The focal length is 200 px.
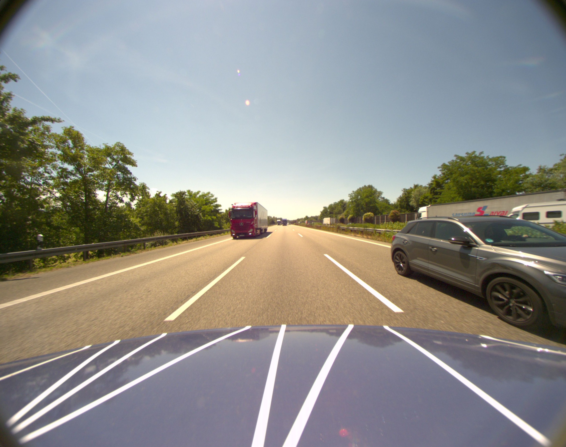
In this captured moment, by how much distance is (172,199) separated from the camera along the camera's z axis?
3077cm

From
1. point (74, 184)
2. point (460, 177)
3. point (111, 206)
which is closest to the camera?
point (74, 184)

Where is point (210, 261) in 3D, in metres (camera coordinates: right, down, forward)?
(-3.33, 1.61, 9.01)

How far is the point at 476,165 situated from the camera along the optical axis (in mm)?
30893

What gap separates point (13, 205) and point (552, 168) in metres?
53.5

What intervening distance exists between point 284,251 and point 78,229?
1323cm

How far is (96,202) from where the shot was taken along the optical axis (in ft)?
51.8

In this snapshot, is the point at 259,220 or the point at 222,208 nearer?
the point at 259,220

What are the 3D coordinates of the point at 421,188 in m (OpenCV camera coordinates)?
(30.73, -8.42, 44.33)

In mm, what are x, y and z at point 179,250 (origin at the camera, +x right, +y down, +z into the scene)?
(-7123, 1646, 13494)

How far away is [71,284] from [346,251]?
35.2 feet

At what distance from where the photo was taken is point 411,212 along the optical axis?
45253 millimetres

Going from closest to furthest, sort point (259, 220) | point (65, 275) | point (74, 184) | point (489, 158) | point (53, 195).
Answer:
point (65, 275) < point (53, 195) < point (74, 184) < point (259, 220) < point (489, 158)

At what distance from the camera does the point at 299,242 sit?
622 inches

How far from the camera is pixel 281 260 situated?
8723 millimetres

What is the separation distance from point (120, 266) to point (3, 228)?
206 inches

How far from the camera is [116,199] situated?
17039mm

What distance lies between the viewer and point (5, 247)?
28.6 feet

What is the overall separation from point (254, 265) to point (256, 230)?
14561 millimetres

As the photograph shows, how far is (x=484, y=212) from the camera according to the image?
2043 cm

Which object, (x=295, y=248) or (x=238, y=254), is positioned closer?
(x=238, y=254)

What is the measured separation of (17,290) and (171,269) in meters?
3.79

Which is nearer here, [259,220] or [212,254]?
[212,254]
